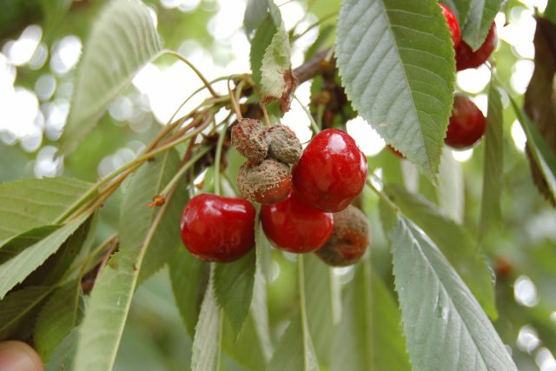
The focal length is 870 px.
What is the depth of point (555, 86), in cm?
30.2
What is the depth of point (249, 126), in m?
0.228
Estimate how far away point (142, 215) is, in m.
0.284
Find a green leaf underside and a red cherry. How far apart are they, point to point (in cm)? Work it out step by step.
Green leaf underside: pixel (493, 163), depth ≈ 28.9 cm
Red cherry: pixel (330, 171), depth ≈ 23.0 cm
Gap across the image ≈ 5.7 cm
Depth gap = 28.9 − 23.0 = 5.9 cm
Total distance = √(gap across the image² + depth gap²) = √(5.7² + 5.9²) = 8.2 cm
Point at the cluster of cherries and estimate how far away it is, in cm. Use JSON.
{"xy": [285, 199], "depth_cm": 24.9}
